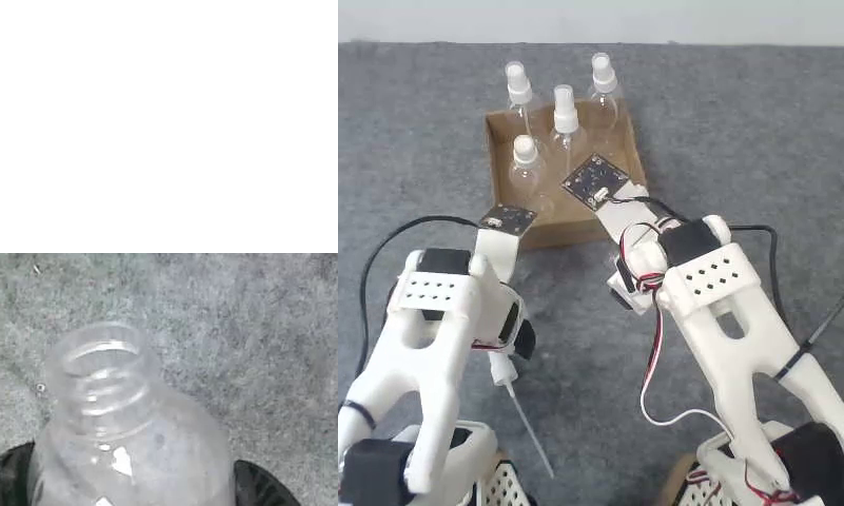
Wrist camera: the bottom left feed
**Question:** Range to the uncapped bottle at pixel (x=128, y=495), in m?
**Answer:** Roughly 0.119 metres

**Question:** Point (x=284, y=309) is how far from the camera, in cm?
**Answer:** Roughly 19.0 centimetres

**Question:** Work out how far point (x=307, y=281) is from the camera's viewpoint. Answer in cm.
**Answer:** Roughly 18.9 centimetres

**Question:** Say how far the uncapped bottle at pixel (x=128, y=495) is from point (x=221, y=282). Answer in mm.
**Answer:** Roughly 91 millimetres

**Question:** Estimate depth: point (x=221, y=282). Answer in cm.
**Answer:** Roughly 18.6 centimetres

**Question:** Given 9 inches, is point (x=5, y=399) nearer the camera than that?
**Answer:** Yes

